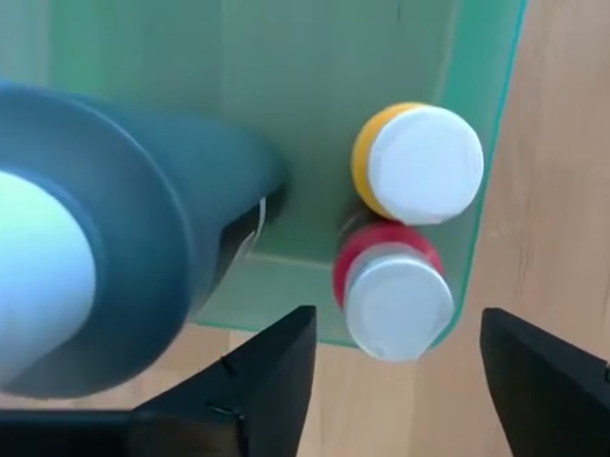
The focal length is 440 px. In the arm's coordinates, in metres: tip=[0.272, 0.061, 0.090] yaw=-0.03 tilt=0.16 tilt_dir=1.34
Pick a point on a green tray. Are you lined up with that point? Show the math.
Green tray: at (489, 82)
Going straight down, the gripper lands at: (397, 325)
Gap right in the picture ≈ 0.051 m
Gap up in the picture ≈ 0.075 m
Picture right, in the arm's axes = (cos(yaw), sin(yaw)) = (cos(-0.03), sin(-0.03)) = (1.000, -0.030)
Picture up, in the arm's axes = (-sin(yaw), cos(yaw)) = (0.030, 1.000)
Move = gap right · picture right + gap up · picture up = 0.051 · (1.000, -0.030) + 0.075 · (0.030, 1.000) = (0.053, 0.073) m
Target = tip + move = (0.272, 0.061) + (0.053, 0.073) = (0.325, 0.134) m
Distance to move = √(0.053² + 0.073²) = 0.090 m
Lined up (within 0.02 m)? 0.090 ≥ 0.02, so no
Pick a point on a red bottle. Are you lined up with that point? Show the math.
Red bottle: at (388, 284)
Going straight down, the gripper lands at: (397, 325)
Gap right in the picture ≈ -0.003 m
Gap up in the picture ≈ 0.011 m
Picture right, in the arm's axes = (cos(yaw), sin(yaw)) = (cos(-0.03), sin(-0.03)) = (1.000, -0.030)
Picture up, in the arm's axes = (-sin(yaw), cos(yaw)) = (0.030, 1.000)
Move = gap right · picture right + gap up · picture up = -0.003 · (1.000, -0.030) + 0.011 · (0.030, 1.000) = (-0.003, 0.011) m
Target = tip + move = (0.272, 0.061) + (-0.003, 0.011) = (0.269, 0.072) m
Distance to move = √((-0.003)² + 0.011²) = 0.011 m
Lined up (within 0.02 m)? 0.011 < 0.02, so yes
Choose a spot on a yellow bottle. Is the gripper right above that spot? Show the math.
Yellow bottle: at (420, 162)
Going straight down, the gripper lands at: (397, 325)
Gap right in the picture ≈ 0.004 m
Gap up in the picture ≈ 0.039 m
Picture right, in the arm's axes = (cos(yaw), sin(yaw)) = (cos(-0.03), sin(-0.03)) = (1.000, -0.030)
Picture up, in the arm's axes = (-sin(yaw), cos(yaw)) = (0.030, 1.000)
Move = gap right · picture right + gap up · picture up = 0.004 · (1.000, -0.030) + 0.039 · (0.030, 1.000) = (0.005, 0.039) m
Target = tip + move = (0.272, 0.061) + (0.005, 0.039) = (0.277, 0.100) m
Distance to move = √(0.005² + 0.039²) = 0.039 m
Lined up (within 0.02 m)? 0.039 ≥ 0.02, so no
